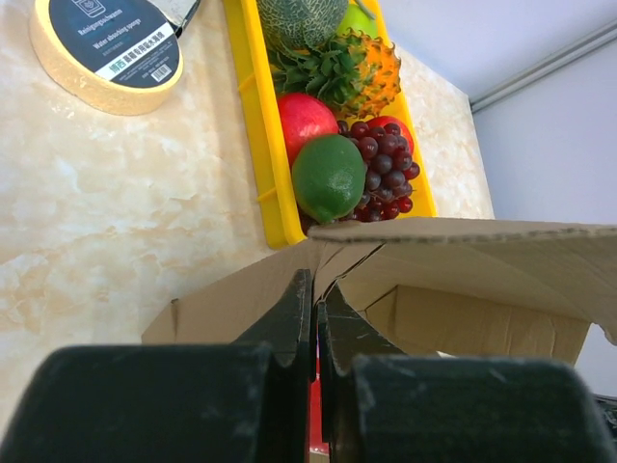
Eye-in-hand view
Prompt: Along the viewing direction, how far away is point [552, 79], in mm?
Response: approximately 784 millimeters

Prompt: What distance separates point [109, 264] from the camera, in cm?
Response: approximately 28.3 centimeters

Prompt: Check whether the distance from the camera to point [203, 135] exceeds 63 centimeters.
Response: no

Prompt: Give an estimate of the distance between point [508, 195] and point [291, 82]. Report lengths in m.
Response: approximately 0.620 meters

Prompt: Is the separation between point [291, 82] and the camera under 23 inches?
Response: yes

